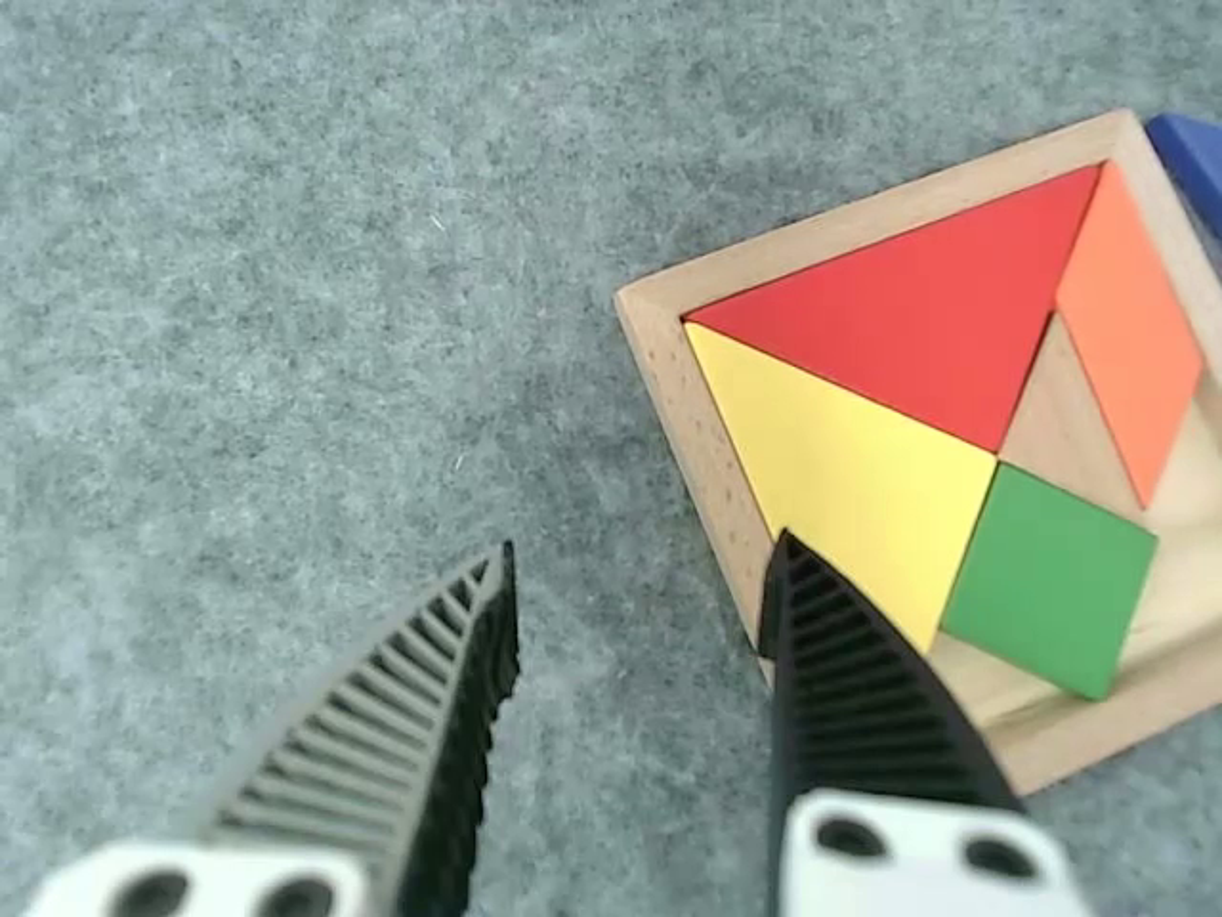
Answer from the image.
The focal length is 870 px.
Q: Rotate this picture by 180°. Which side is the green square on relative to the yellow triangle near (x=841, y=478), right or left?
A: Left.
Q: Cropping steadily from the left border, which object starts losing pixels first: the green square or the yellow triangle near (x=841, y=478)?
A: The yellow triangle.
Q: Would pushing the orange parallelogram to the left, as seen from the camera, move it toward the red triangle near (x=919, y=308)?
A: Yes.
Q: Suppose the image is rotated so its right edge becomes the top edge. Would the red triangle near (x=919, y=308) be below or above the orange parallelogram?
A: Below.
